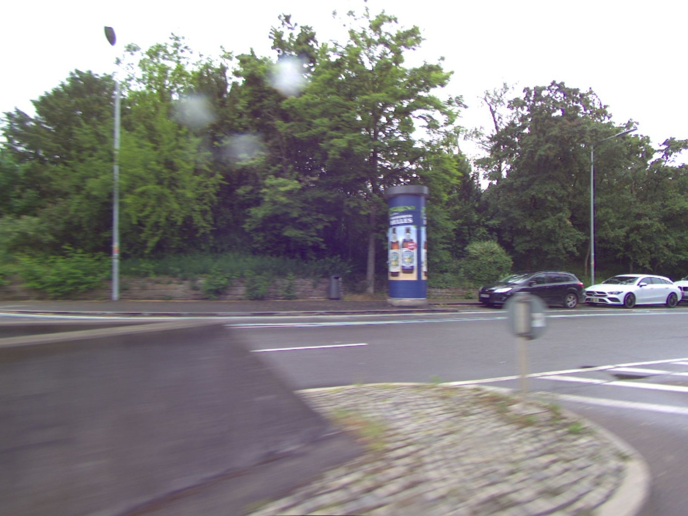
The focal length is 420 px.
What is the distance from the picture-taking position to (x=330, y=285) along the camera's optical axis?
692 inches

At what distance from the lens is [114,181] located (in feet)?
44.1

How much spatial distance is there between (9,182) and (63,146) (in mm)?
2403

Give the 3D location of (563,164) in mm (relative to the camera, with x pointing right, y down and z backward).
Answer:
(11384, -4642, -22675)

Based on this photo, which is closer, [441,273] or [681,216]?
[441,273]

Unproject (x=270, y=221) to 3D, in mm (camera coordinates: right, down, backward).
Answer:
(-3010, -1424, -17180)

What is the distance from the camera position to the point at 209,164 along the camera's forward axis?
17492mm

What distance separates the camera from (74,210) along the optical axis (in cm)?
1461

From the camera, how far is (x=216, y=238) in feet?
61.0

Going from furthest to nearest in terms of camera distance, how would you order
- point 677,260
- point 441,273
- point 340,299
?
point 677,260 → point 441,273 → point 340,299

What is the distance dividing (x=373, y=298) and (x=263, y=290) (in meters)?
4.44

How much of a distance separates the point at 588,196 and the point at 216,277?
20.0m

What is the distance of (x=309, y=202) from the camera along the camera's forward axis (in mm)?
18076

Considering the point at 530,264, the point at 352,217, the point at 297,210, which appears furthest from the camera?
the point at 530,264

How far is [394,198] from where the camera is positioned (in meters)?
15.3

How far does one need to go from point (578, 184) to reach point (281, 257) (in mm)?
18587

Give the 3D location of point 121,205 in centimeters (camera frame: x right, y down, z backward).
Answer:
(-833, -187, -1544)

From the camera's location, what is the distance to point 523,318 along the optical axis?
4.07 meters

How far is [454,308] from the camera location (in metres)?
14.8

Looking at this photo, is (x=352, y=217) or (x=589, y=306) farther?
(x=352, y=217)

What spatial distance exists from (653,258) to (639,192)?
423cm

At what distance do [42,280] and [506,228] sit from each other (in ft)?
70.4

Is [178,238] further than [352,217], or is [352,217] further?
[352,217]
